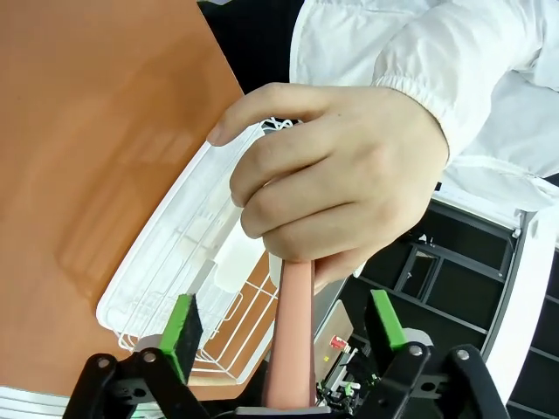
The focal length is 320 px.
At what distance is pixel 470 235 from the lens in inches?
188.23

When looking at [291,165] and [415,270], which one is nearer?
[291,165]

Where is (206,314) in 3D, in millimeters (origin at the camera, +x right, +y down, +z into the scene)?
(-151, 209, 627)

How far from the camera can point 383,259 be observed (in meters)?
5.008

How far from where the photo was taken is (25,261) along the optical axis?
0.939 ft

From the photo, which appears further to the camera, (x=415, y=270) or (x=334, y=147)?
(x=415, y=270)

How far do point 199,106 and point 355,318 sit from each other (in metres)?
4.755

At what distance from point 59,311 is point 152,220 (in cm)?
19.0

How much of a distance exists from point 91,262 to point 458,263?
5.349 metres

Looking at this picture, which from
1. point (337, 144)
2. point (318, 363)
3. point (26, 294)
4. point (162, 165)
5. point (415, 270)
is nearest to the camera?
point (337, 144)

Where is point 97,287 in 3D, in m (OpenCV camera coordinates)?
(-0.257, 0.104, 0.390)

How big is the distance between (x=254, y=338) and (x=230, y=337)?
0.467ft

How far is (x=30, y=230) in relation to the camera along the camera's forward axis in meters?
0.283

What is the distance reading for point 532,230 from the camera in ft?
14.133

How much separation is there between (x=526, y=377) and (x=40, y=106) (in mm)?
5509

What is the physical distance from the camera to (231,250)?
0.389 metres

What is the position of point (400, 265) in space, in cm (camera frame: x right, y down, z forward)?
(197.5, 83.9, 486.1)

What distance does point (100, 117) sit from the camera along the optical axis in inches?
12.57

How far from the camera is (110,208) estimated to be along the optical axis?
374mm

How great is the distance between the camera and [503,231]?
4.636 metres

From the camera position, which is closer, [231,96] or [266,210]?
[266,210]

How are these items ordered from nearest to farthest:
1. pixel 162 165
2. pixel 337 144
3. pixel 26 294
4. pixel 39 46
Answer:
pixel 337 144
pixel 39 46
pixel 26 294
pixel 162 165

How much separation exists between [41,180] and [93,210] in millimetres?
84
